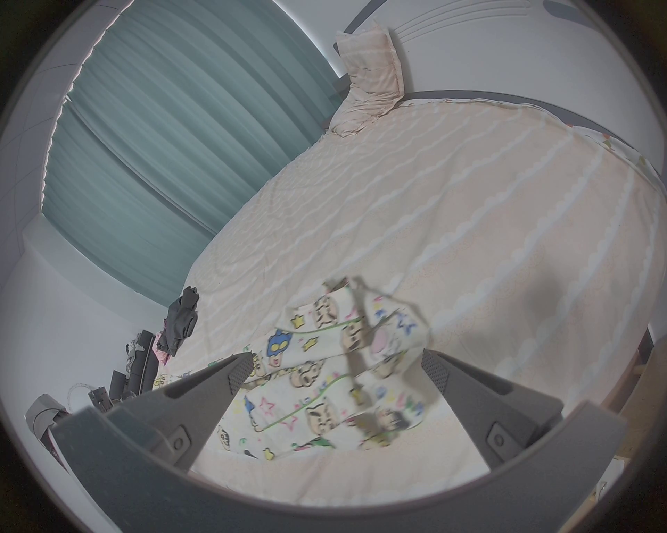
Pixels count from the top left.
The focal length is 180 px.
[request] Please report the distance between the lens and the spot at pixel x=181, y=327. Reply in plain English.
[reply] 56.8 cm, roughly.
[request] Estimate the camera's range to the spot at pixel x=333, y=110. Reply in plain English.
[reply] It's about 120.3 cm away.
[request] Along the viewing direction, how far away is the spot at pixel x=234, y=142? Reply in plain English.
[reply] Estimated at 110.3 cm.
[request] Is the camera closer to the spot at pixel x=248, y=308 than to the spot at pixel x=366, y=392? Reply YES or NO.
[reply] NO
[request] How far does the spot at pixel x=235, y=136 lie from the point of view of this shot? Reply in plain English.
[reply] That's 107.6 cm.
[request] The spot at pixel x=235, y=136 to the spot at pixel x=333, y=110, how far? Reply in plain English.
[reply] roughly 81.5 cm
